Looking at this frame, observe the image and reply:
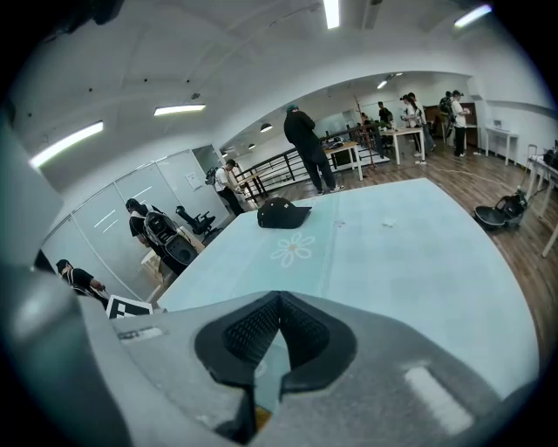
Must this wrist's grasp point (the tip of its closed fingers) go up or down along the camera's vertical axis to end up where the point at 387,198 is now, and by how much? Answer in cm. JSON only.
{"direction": "up", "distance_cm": 15.6}

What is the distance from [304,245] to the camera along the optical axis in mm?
431

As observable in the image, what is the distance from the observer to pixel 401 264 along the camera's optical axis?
231mm

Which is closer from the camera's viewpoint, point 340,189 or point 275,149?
point 340,189

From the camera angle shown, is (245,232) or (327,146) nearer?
(245,232)

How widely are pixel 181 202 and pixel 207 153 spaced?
188.0 cm

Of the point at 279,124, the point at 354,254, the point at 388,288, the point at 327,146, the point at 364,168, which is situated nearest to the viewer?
the point at 388,288

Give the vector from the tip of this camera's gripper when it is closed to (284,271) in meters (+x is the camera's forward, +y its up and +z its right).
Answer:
(0.267, -0.088, 0.016)

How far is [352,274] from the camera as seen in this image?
0.28m

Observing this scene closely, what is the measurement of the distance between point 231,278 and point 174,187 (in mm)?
3402

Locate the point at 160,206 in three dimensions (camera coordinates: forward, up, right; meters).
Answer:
(2.292, 0.394, -2.678)

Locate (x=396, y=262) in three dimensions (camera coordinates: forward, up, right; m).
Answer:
(0.243, -0.089, 0.268)

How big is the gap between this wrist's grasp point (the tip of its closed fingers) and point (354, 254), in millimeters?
295

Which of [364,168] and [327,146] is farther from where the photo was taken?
[364,168]

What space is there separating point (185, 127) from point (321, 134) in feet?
23.23

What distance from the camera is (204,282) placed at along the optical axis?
47.2 cm

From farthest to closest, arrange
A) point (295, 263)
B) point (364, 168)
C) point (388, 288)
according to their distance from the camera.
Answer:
point (364, 168)
point (295, 263)
point (388, 288)

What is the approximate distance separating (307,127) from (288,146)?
5.05m

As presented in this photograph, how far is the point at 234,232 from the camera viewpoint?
75.9cm

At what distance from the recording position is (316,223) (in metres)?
0.51

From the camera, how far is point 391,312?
6.72 inches

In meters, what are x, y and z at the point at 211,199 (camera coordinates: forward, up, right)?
(3.524, 0.721, -2.046)

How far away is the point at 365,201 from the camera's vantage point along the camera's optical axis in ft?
1.61

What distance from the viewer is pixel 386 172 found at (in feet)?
7.03

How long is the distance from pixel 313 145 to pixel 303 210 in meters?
1.84

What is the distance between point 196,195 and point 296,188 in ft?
8.81

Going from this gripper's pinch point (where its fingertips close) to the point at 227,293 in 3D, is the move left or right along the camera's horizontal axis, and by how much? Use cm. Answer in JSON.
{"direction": "left", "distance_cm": 17.1}
